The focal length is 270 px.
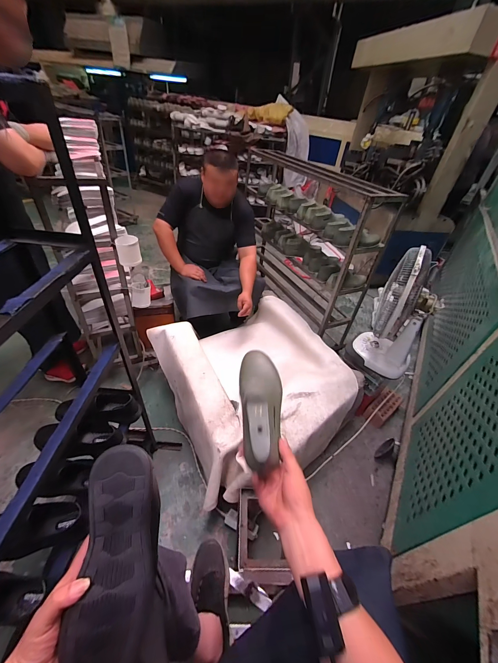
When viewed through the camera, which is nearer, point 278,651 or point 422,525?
point 278,651

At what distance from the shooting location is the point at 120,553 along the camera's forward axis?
0.355 meters

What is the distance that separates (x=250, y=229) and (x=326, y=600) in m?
1.566

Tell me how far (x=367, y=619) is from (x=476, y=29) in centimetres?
276.1

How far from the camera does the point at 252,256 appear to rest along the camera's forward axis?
1.544 metres

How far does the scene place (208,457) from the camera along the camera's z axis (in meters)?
1.060

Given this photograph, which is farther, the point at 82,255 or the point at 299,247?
the point at 299,247

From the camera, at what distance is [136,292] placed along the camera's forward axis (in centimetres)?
129.2

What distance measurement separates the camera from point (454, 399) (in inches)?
39.83

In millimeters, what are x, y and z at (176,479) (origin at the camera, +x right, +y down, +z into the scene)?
(-321, 654, 1195)

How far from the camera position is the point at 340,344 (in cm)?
188.2

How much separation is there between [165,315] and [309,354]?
34.97 inches

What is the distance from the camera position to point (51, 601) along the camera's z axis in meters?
0.317

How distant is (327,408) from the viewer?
1169 mm

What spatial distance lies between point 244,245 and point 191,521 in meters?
1.386

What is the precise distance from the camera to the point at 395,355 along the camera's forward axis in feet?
4.423

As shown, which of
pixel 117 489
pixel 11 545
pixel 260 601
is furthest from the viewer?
pixel 260 601

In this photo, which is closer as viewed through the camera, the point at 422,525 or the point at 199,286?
the point at 422,525

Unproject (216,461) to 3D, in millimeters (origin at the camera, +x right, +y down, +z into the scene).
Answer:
(-117, 469, 973)

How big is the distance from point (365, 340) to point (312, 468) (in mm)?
700

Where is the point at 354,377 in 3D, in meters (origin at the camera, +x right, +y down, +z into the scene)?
(0.503, 0.217, 1.286)

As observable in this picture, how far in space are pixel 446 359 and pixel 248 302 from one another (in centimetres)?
98.5

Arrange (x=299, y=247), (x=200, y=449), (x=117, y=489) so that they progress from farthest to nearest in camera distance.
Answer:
(x=299, y=247), (x=200, y=449), (x=117, y=489)
